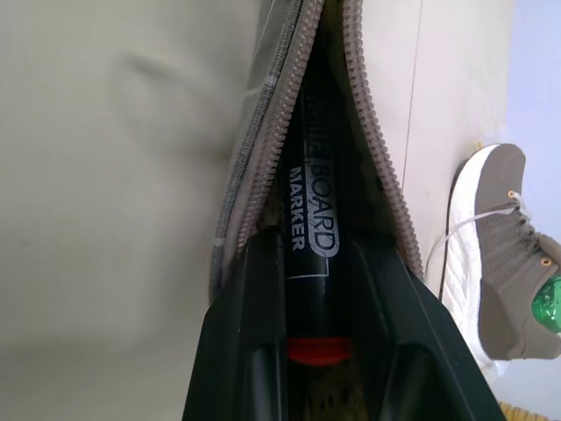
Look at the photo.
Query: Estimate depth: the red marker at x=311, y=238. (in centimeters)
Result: 8.1 centimeters
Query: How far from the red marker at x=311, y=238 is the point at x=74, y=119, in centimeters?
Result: 10.1 centimeters
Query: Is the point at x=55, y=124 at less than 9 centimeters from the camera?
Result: no
